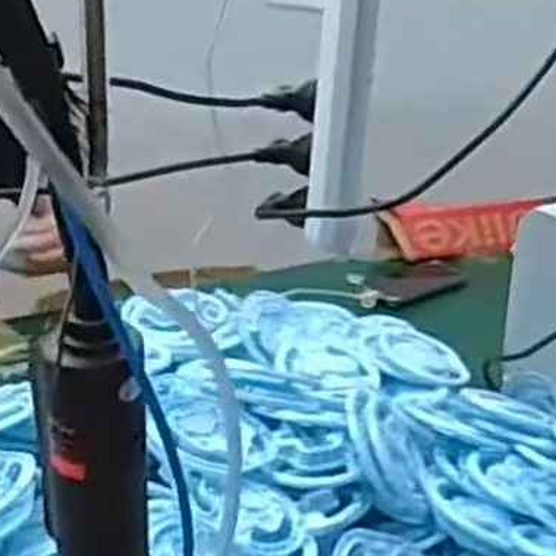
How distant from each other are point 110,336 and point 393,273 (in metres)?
1.24

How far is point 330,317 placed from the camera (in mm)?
1166

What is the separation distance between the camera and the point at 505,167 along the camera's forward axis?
1582mm

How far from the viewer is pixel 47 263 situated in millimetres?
1442

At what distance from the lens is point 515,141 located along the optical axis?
61.58 inches

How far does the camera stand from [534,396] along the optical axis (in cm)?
94.7

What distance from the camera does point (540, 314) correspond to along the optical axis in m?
0.93

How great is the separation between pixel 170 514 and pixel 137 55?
185.9cm

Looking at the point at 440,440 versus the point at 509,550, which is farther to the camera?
the point at 440,440

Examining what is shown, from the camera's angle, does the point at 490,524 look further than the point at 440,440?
No

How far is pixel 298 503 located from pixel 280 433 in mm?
65

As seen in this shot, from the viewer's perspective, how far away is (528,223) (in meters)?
0.94

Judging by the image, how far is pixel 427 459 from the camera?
85.4 cm

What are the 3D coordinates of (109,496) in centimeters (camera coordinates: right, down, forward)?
(-6.3, 8.2, 37.1)

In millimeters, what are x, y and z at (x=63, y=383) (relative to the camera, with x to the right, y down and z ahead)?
(-72, 36, 340)

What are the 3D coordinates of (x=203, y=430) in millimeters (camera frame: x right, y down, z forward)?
(-59, 122, 790)

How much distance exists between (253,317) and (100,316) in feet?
2.55

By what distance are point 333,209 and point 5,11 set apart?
1.715 ft

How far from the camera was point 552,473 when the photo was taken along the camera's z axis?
2.680 feet

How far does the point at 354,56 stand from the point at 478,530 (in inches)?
14.90
